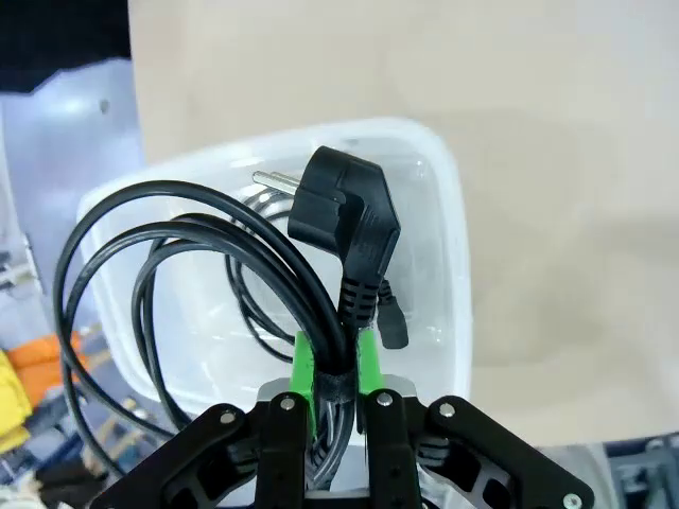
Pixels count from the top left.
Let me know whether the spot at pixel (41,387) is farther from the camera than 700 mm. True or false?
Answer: True.
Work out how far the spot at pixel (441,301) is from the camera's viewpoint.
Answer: I'd estimate 32 cm.
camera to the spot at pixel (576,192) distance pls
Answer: Approximately 26 cm.
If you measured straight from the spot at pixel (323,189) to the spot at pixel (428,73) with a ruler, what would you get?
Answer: ~21 cm
